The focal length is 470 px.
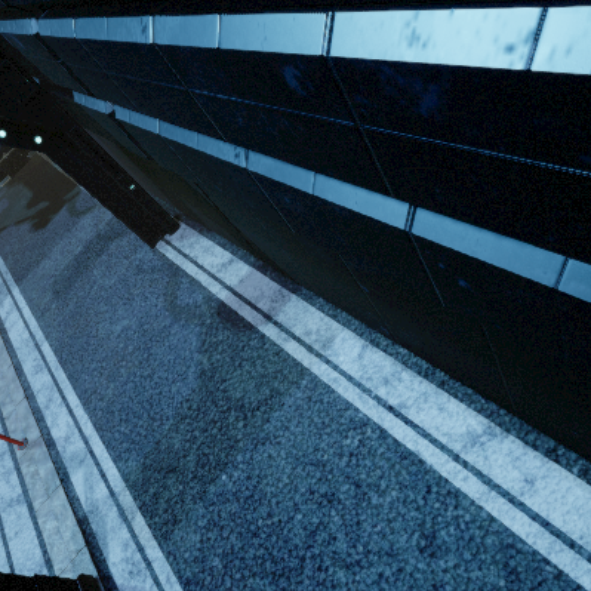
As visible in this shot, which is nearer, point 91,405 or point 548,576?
point 548,576

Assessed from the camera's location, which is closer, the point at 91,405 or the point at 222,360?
the point at 222,360

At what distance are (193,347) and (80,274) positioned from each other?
4.51 meters

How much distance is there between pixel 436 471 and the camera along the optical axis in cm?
450

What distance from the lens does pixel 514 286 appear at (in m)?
1.98

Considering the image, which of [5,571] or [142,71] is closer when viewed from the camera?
[142,71]

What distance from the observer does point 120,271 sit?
9624 mm

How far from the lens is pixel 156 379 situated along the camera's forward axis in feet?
23.9

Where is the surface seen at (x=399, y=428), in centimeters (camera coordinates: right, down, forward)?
(111, 144, 493)

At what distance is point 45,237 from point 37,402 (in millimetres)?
5405

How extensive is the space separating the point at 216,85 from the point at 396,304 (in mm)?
2416

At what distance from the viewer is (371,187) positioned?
2215 millimetres

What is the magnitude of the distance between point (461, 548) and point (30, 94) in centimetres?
806

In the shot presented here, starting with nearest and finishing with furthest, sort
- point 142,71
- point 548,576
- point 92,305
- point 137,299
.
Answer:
point 142,71 → point 548,576 → point 137,299 → point 92,305

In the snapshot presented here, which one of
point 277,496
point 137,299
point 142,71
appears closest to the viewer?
point 142,71

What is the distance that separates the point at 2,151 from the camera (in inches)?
518

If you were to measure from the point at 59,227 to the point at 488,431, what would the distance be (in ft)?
37.7

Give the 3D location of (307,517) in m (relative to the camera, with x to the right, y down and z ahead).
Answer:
(0.13, 2.37, 4.87)

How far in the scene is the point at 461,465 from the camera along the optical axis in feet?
14.5

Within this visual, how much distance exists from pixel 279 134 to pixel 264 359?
14.2 ft

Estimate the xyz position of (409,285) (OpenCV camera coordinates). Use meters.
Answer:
(0.70, -0.05, 2.89)

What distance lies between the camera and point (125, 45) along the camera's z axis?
311cm

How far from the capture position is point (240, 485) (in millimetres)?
5495
